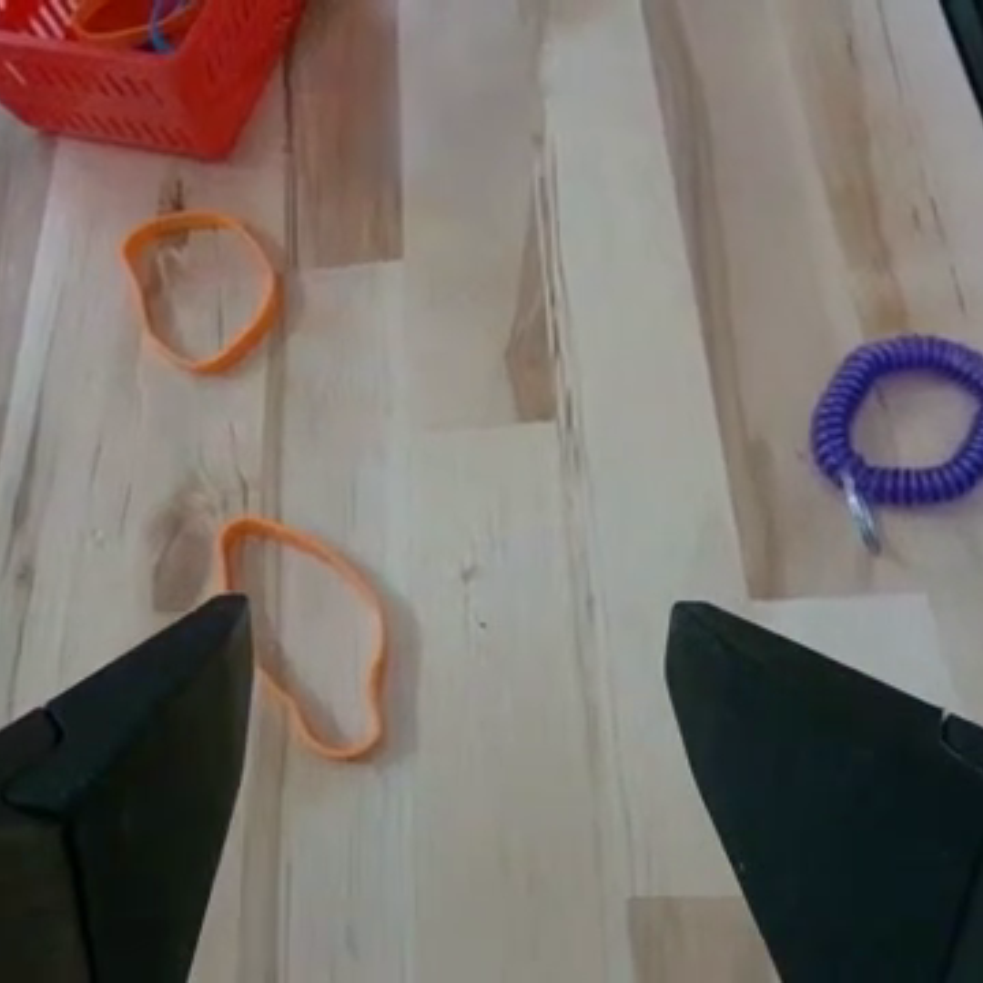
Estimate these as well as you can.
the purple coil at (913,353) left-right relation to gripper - Right.
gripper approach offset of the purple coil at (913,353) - 0.142 m.
